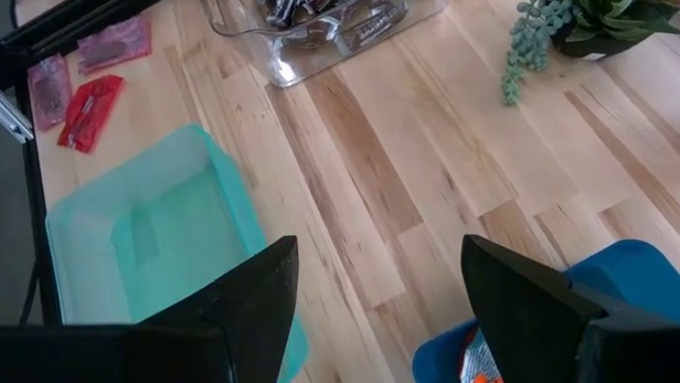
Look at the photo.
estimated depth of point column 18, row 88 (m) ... 0.527
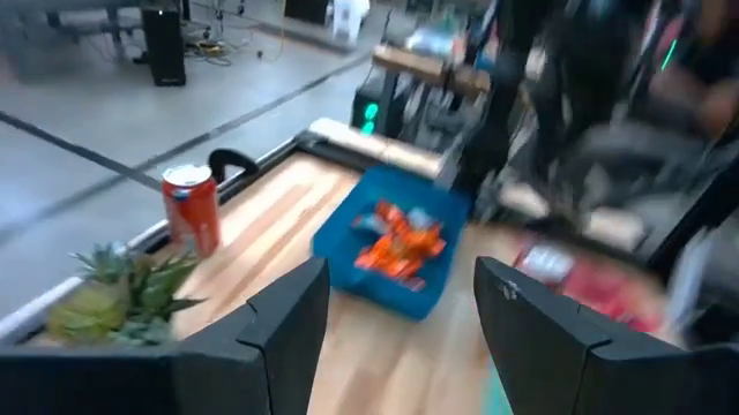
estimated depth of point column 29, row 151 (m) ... 2.041
